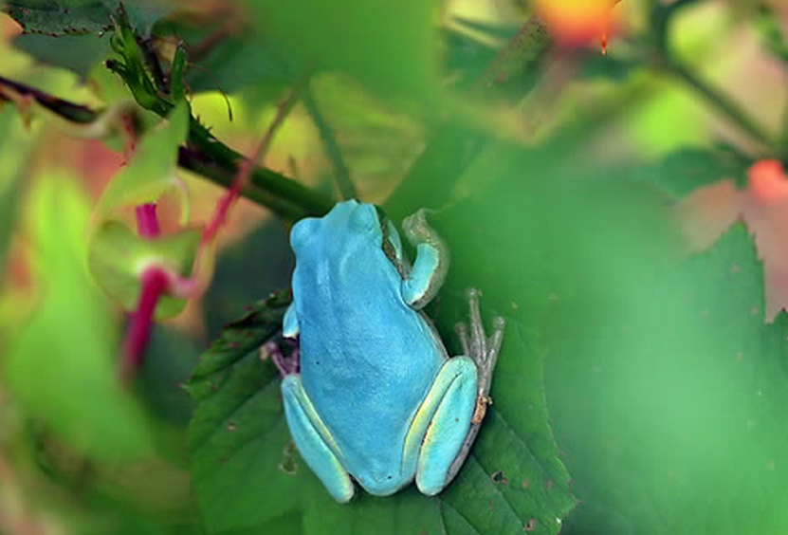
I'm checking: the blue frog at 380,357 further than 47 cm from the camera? no
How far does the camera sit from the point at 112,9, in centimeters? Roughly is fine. 18 cm
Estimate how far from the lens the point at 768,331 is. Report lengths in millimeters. 204 mm
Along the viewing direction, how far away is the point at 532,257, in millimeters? 194 mm
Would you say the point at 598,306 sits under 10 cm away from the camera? no
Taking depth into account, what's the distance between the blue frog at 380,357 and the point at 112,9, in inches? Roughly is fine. 2 in
